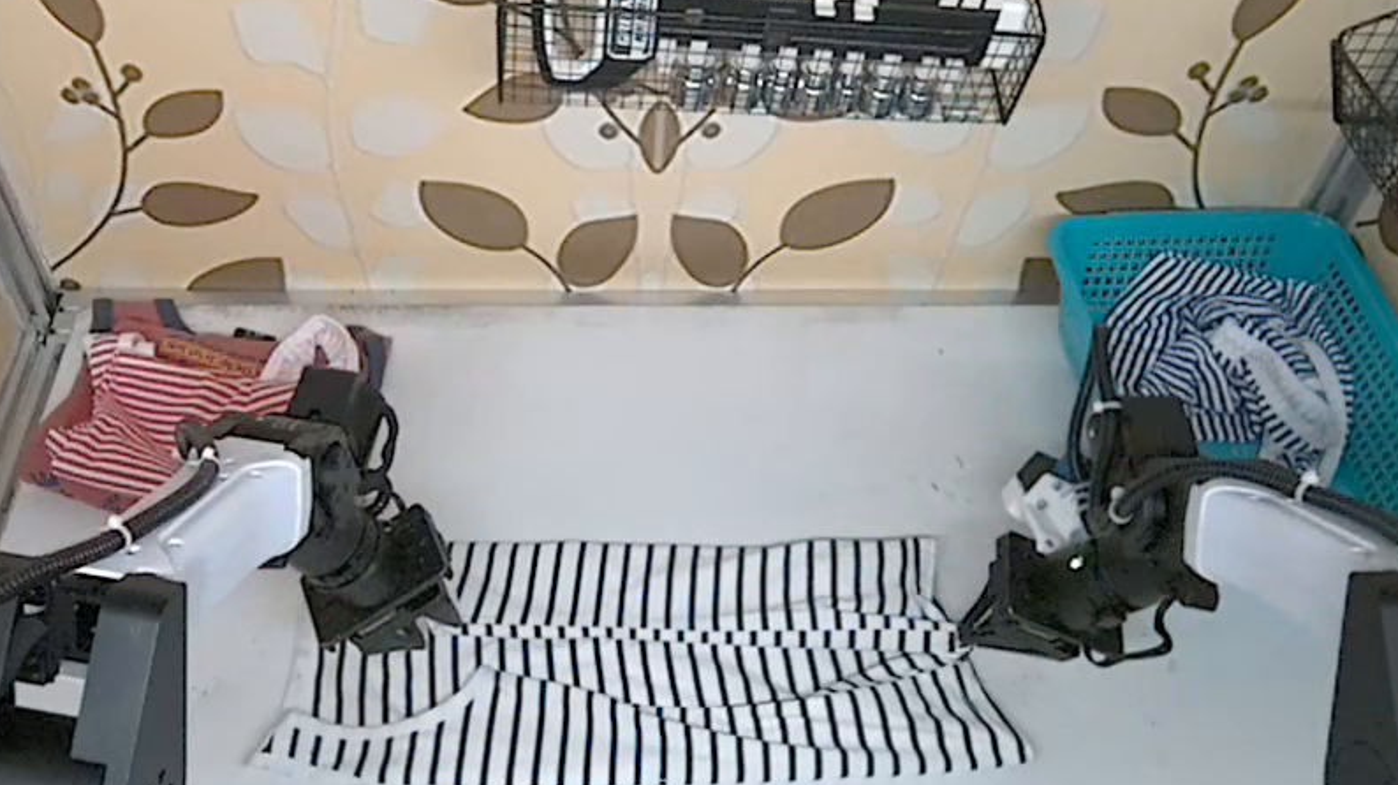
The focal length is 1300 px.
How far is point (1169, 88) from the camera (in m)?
1.093
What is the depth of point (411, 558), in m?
0.869
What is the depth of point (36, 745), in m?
0.524
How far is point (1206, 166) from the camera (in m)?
1.140
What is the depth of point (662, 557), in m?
1.031
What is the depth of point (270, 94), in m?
1.090
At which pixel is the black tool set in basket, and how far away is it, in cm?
(775, 27), 85.0 cm
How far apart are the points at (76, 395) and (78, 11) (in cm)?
31.8
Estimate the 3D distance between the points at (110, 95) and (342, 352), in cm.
28.9
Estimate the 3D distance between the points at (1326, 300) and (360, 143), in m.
0.858
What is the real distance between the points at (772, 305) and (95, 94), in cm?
63.3
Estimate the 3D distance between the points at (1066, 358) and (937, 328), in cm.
11.8
